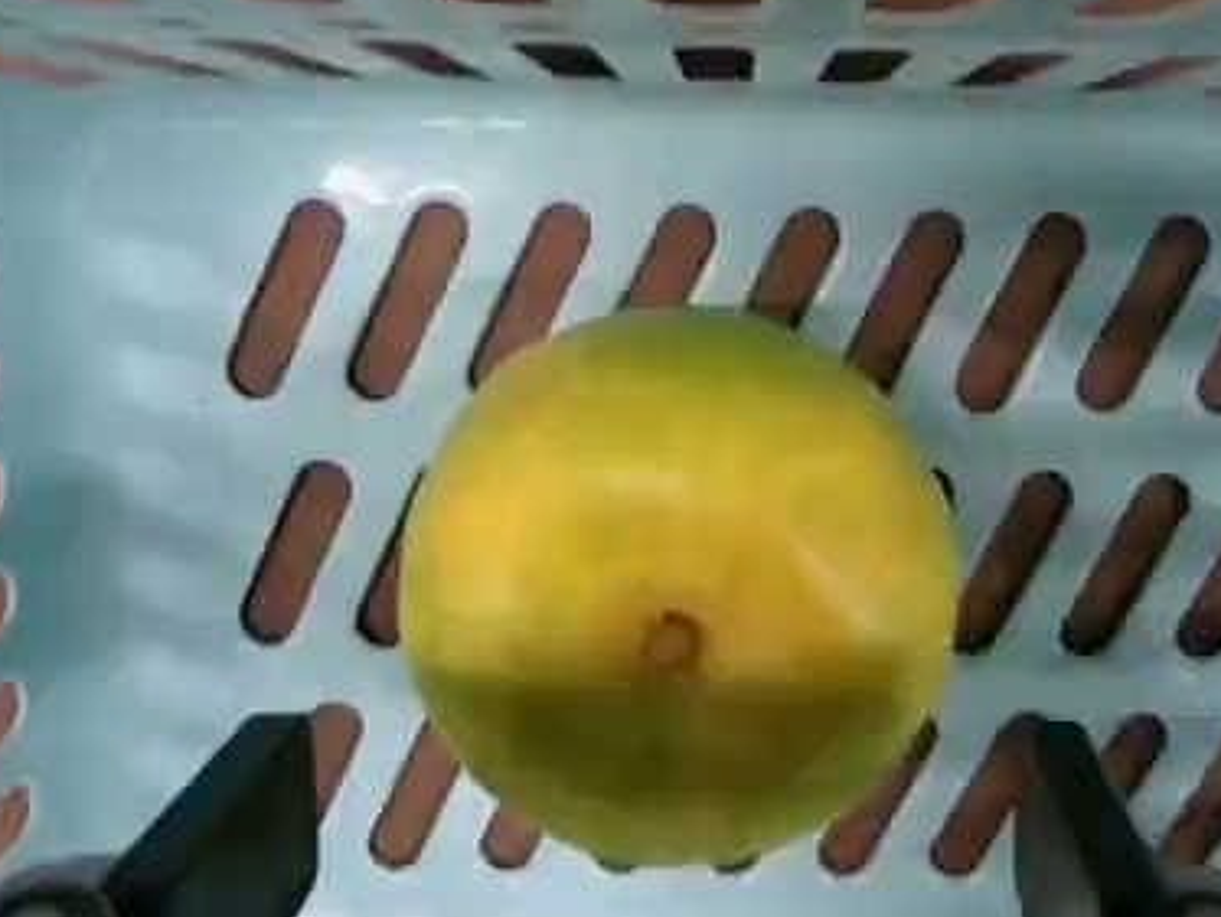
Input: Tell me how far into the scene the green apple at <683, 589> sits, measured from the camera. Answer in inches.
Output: Maybe 6.6 in.
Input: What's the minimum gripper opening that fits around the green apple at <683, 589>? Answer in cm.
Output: Something like 7.9 cm.
